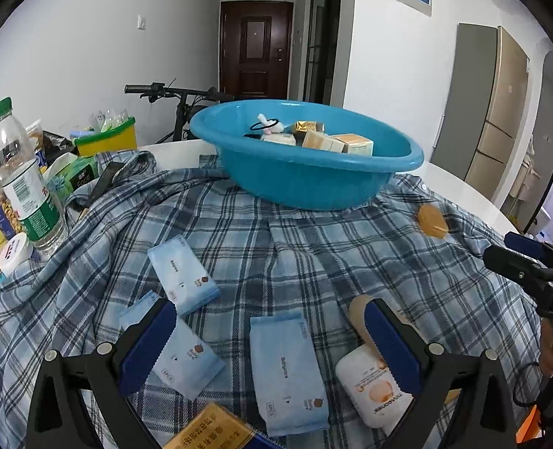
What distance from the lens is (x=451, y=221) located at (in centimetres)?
28.6

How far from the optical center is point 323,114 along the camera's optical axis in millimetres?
436

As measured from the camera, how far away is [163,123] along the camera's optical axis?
1.361 m

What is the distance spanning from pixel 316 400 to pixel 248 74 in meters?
4.287

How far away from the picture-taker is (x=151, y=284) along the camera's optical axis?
18.9 centimetres

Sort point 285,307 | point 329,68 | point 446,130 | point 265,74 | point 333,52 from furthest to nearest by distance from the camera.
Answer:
point 265,74 > point 329,68 > point 333,52 > point 446,130 > point 285,307

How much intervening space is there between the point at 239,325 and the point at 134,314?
8.6 centimetres

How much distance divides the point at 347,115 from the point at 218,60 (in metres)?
3.888

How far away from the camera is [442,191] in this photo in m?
0.401

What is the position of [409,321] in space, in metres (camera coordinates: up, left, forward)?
(-0.087, -0.122, 0.168)

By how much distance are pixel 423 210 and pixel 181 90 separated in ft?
2.894

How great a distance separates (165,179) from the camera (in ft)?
0.896

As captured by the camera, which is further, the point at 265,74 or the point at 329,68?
the point at 265,74

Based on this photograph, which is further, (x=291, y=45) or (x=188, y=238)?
(x=291, y=45)

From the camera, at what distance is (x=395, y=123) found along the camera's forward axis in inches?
58.03

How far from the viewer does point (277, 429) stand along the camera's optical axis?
3.77 inches

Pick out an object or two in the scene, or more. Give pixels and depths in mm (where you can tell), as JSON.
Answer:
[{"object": "bicycle", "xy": [182, 95], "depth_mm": 734}, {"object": "yellow tub", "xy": [105, 140], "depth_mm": 324}, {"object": "water bottle", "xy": [27, 177]}, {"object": "white soap bar", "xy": [373, 387], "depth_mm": 104}, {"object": "blue plastic basin", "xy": [308, 180], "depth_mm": 230}, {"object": "yellow box", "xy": [212, 443]}]

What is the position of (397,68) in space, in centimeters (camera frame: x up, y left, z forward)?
(113.1, -87.7, 117.8)
